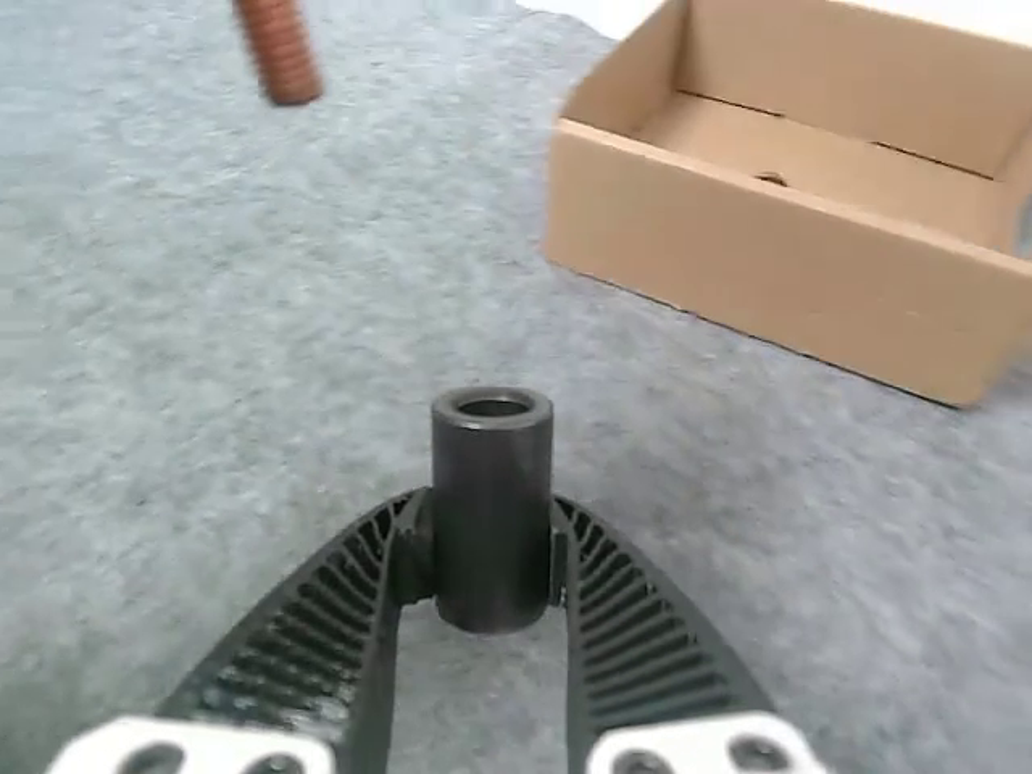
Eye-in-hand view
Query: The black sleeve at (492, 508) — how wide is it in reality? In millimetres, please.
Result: 20 mm wide.
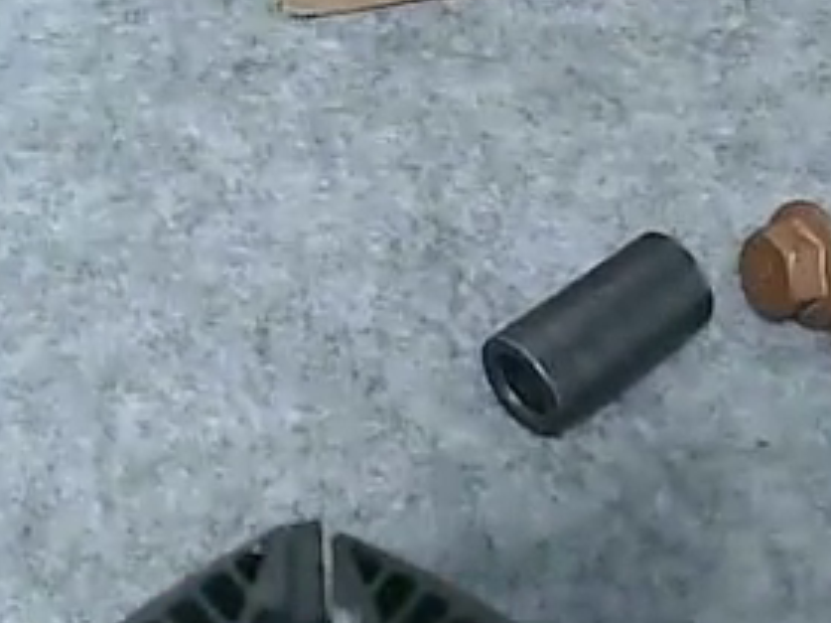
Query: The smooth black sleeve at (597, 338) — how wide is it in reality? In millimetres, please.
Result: 18 mm wide.
